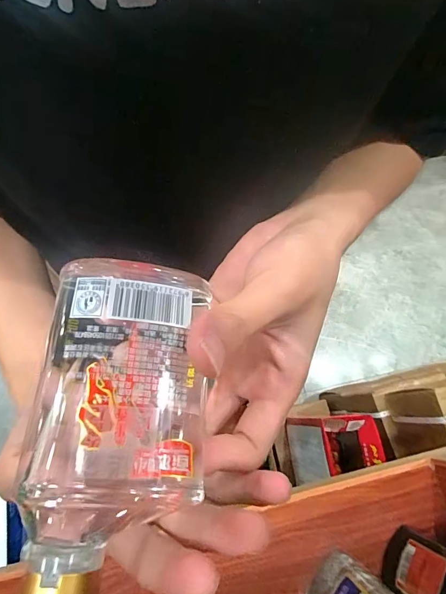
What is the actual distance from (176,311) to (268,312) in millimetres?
42

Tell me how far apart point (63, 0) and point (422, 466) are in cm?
52.6

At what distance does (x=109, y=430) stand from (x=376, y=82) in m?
0.226

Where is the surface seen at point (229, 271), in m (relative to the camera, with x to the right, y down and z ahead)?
(0.003, -0.016, 0.224)

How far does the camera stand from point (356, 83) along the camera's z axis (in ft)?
0.683

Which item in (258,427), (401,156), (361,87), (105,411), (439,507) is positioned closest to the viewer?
(105,411)

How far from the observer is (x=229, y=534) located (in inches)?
5.52

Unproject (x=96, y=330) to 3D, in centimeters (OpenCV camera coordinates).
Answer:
(-4.8, 1.3, 13.8)

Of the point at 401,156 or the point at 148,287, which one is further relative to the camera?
the point at 401,156

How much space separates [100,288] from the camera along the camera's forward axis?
145 mm

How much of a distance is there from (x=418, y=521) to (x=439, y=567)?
84mm

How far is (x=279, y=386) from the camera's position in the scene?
18.4 cm

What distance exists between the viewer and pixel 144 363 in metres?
0.138

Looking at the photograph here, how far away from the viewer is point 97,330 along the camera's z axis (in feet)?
0.453

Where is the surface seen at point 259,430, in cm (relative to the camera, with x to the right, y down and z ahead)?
(1.7, 6.4, 17.9)

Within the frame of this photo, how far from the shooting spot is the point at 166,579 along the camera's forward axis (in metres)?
0.138

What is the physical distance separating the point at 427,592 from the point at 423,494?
0.114 meters

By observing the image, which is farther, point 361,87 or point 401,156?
point 401,156

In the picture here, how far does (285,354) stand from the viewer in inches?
7.28

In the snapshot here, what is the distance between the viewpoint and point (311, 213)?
0.707ft

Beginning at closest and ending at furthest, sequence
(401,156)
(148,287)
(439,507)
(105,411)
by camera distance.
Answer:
(105,411) < (148,287) < (401,156) < (439,507)

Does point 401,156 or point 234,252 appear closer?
point 234,252

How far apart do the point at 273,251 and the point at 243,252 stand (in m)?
0.045
